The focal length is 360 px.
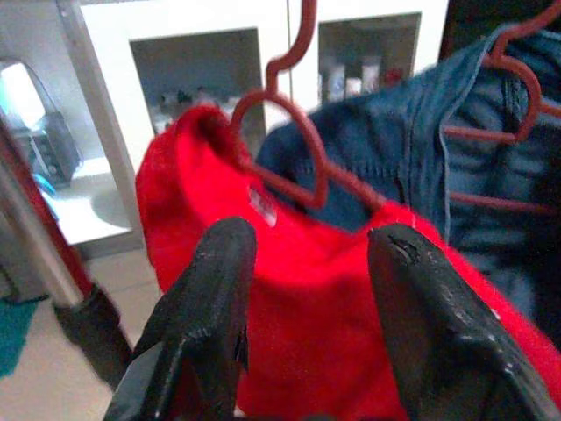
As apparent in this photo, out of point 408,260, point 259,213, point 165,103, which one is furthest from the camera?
point 165,103

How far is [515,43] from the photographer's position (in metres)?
0.249

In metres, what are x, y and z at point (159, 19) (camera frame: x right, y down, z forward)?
(-0.229, -0.351, 0.657)

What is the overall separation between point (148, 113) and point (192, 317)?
30.70 inches

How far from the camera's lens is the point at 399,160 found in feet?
0.869

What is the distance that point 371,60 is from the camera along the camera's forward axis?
884 millimetres

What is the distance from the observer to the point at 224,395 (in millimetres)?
69

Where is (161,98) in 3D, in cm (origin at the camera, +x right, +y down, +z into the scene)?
(-26.7, -24.4, 78.5)

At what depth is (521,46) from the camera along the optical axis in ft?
0.818

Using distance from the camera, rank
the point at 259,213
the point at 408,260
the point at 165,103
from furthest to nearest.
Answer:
the point at 165,103
the point at 259,213
the point at 408,260

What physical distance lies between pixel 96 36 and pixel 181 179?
57.6 cm

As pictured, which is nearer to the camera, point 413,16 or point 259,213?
point 259,213

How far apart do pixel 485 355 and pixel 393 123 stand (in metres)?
0.230

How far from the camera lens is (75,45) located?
0.709 metres

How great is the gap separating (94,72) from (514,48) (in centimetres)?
72.4

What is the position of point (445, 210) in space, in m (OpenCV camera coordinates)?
(0.115, 0.001, 0.251)

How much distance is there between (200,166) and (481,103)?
0.716ft

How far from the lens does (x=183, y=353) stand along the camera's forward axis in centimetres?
5.7

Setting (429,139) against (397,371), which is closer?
(397,371)

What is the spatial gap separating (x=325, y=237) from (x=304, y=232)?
0.016 m

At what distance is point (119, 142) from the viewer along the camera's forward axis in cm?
78.8

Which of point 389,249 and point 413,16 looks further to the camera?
point 413,16

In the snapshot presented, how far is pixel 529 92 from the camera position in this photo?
0.257 m
